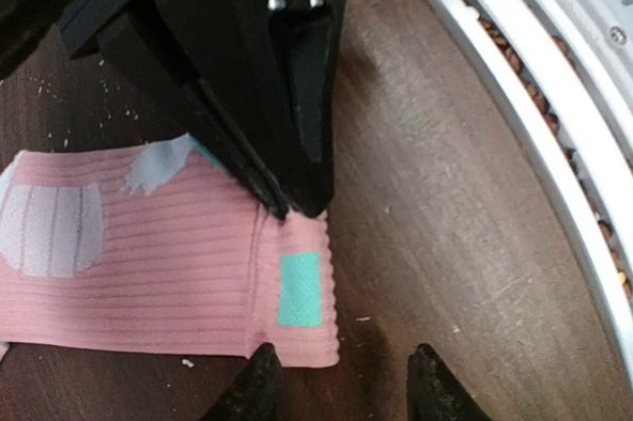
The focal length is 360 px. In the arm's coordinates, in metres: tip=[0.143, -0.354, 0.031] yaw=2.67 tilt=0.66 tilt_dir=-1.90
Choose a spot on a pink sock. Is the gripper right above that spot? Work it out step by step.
Pink sock: at (151, 273)
Going straight down, the gripper lands at: (352, 342)
Error right in the picture ≈ -0.076 m
Error up in the picture ≈ 0.021 m
Picture right, in the arm's axes = (cos(yaw), sin(yaw)) = (cos(2.67), sin(2.67)) = (-0.891, 0.454)
Picture up, in the arm's axes = (-sin(yaw), cos(yaw)) = (-0.454, -0.891)
Move = error right × picture right + error up × picture up = -0.076 × (-0.891, 0.454) + 0.021 × (-0.454, -0.891) = (0.058, -0.053) m
Target = tip + move = (0.143, -0.354) + (0.058, -0.053) = (0.201, -0.407) m
Distance to move = √(0.058² + (-0.053)²) = 0.079 m
Lined up (within 0.02 m)? 0.079 ≥ 0.02, so no
